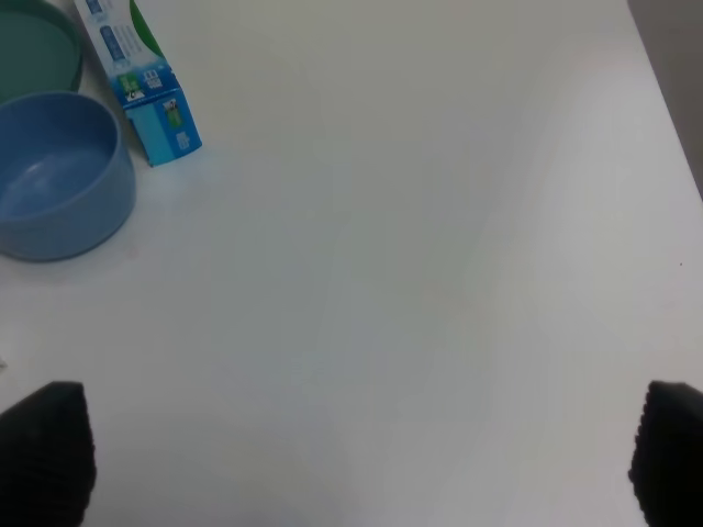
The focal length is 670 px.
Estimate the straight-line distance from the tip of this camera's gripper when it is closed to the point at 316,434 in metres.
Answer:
0.263

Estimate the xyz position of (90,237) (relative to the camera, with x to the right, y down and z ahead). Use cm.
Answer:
(-17.1, -1.7, 43.8)

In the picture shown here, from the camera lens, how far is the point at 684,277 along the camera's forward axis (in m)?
0.427

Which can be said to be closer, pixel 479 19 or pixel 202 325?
pixel 202 325

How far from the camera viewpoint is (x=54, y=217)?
0.406m

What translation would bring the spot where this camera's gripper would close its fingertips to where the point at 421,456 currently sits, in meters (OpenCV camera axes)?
(0.034, 0.075, 0.245)

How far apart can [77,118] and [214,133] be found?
0.096 metres

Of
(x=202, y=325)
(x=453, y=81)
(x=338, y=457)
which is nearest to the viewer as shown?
(x=338, y=457)

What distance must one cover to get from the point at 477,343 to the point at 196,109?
11.41 inches

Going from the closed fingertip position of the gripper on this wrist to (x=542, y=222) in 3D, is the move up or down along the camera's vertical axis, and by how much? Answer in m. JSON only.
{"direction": "up", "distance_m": 0.058}

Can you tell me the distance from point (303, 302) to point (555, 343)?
0.510 feet

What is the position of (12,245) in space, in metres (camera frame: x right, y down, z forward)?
(-0.214, -0.012, 0.423)

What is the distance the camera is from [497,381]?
38.9 cm

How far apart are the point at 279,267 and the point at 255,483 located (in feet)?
0.461

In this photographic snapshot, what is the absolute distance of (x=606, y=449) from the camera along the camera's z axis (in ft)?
1.197

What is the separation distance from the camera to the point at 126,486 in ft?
1.183

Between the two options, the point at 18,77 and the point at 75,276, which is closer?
the point at 75,276

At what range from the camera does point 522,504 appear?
1.146ft

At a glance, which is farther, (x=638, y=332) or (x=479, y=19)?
(x=479, y=19)

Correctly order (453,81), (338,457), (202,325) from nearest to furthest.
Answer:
(338,457)
(202,325)
(453,81)

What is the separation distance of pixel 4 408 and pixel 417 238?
271 millimetres

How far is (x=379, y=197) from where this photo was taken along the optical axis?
18.58 inches

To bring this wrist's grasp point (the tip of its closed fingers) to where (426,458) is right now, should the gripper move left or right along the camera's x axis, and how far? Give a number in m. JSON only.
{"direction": "right", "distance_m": 0.037}

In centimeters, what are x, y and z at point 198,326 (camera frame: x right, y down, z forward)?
(-9.7, 3.9, 41.6)

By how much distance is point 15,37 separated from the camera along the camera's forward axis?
1.918 feet

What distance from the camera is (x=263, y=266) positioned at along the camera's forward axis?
44.1 centimetres

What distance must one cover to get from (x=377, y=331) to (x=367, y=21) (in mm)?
308
